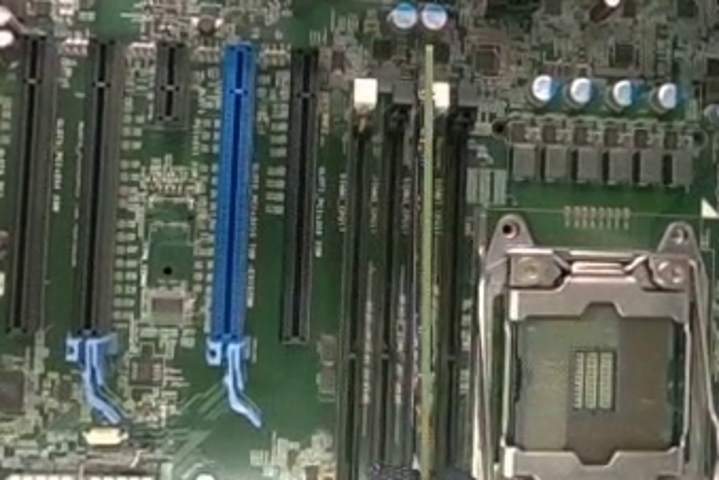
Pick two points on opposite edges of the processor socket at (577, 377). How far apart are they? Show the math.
True span ≈ 7.7 cm
Edge pixels: (475, 376), (709, 379)
Span in pixels = √((709 - 475)² + (379 - 376)²) = 234 px
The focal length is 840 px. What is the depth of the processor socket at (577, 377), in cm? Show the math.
Distance = focal length × true span / span in pixels = 840 × 7.7 / 234 = 27.6 cm
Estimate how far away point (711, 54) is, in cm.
27.9
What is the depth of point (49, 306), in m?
0.256
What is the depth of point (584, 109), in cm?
27.3
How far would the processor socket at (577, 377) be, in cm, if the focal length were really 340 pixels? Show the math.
Distance = focal length × true span / span in pixels = 340 × 7.7 / 234 = 11.2 cm
